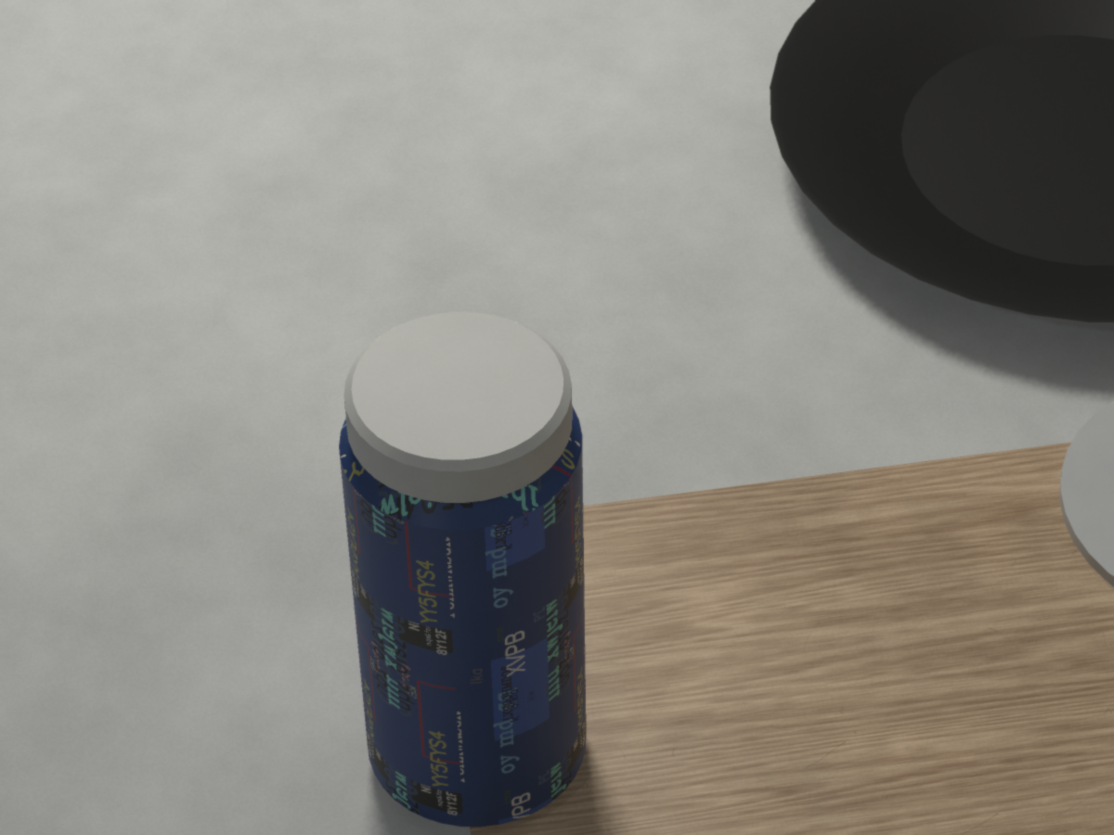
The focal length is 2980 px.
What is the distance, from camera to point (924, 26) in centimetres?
106.0

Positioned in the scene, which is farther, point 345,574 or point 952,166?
point 952,166

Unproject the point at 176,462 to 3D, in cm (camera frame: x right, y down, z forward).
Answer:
(-11.8, 1.4, 92.6)

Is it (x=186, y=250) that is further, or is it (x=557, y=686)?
(x=186, y=250)

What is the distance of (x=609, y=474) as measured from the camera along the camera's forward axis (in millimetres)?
920

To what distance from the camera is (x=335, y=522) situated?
2.976 feet

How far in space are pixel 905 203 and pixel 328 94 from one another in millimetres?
210

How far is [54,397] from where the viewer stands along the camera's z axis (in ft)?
3.109

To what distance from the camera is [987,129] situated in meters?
1.028

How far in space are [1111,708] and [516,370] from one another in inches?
8.70

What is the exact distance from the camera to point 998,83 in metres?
1.046

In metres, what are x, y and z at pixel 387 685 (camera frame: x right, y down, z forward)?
(-0.045, 0.071, 0.787)

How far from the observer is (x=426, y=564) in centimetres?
74.2

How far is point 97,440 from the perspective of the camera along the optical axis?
3.063 ft

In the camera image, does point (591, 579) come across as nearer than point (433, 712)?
No

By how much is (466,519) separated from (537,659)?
0.199ft

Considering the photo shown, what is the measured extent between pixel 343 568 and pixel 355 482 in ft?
0.508

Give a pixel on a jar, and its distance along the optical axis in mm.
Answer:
(467, 566), 741 mm
